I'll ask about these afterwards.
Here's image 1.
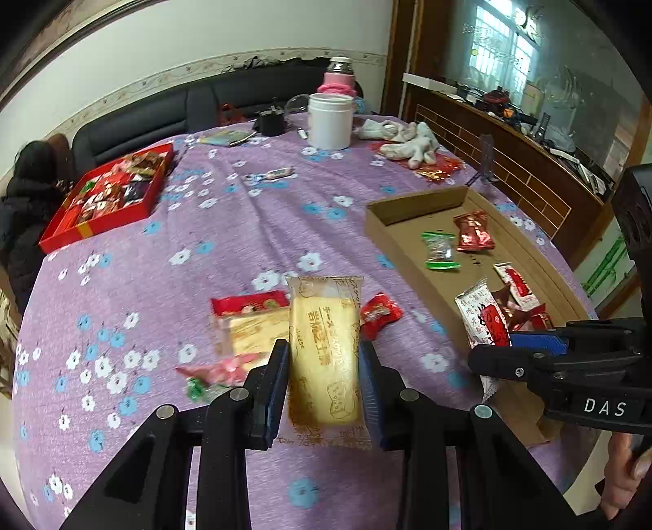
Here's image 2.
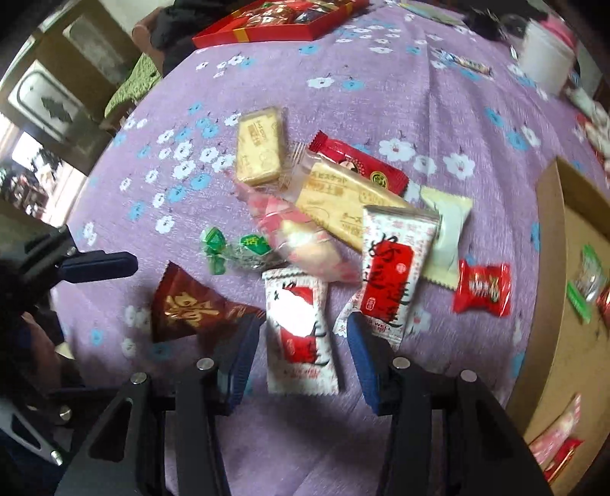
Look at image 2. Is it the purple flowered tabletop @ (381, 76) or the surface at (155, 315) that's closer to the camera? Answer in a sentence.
The surface at (155, 315) is in front.
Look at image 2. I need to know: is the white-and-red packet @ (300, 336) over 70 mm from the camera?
yes
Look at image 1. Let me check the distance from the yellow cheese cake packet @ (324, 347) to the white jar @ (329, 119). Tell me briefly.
Roughly 422 mm.
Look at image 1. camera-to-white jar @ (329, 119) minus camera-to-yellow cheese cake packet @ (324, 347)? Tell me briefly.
Around 269 mm, I think.
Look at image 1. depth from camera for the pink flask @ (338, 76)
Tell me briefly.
Roughly 405 mm.
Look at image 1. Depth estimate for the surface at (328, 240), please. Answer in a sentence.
The surface at (328, 240) sits about 277 mm away.
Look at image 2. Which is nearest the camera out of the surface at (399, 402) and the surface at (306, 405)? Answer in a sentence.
The surface at (399, 402) is closer.
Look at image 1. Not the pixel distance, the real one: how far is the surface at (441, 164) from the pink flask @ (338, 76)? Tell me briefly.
About 292 mm apart.
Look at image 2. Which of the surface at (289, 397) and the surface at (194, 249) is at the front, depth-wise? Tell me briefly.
The surface at (289, 397), it seems.
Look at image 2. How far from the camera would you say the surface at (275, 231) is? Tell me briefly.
Close to 114 mm.
